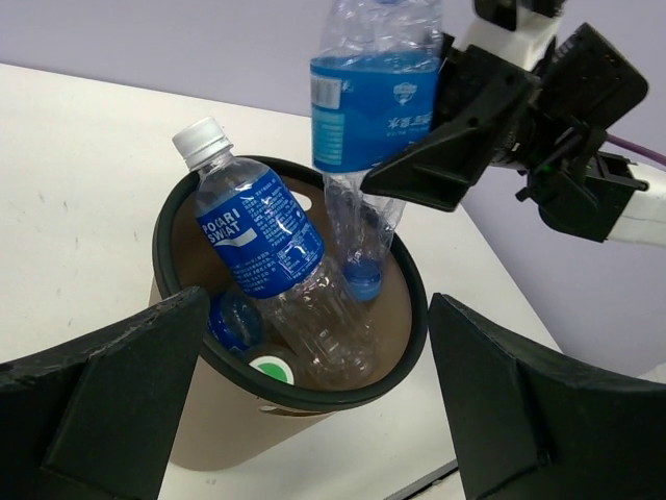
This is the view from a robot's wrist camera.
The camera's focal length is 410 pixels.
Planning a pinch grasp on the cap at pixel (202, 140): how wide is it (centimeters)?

About 2.9 cm, judging by the image.

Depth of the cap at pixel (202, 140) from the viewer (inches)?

The depth is 9.7 in.

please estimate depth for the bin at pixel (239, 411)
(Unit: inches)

Looks like 9.9 in.

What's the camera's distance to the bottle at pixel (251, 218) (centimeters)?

24.9 cm from the camera.

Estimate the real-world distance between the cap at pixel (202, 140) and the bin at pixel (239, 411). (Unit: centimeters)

They're about 16.7 cm apart.

